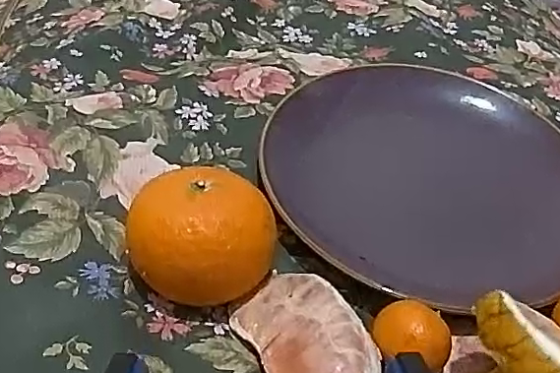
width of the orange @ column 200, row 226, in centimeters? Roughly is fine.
6 cm
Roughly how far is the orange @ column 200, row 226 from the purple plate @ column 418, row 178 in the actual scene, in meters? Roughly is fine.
0.15 m
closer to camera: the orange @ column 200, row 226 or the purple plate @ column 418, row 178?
The orange
